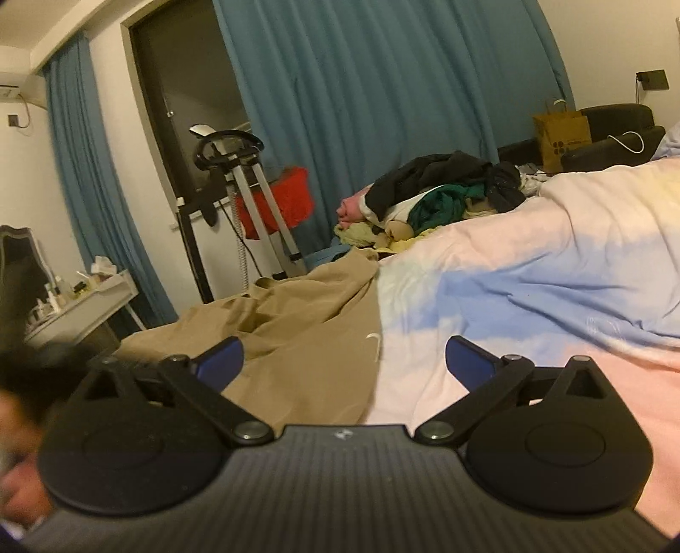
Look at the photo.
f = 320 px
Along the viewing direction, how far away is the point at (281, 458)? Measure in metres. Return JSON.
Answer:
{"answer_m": 0.05}
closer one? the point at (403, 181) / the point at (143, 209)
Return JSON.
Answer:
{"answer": "point at (403, 181)"}
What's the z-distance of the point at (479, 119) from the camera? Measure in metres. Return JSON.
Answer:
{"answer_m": 1.35}
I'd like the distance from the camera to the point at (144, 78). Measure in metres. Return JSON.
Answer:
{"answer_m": 1.46}
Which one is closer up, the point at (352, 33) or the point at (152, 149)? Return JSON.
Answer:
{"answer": "point at (352, 33)"}
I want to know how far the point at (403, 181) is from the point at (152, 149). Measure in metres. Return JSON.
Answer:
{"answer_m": 1.52}
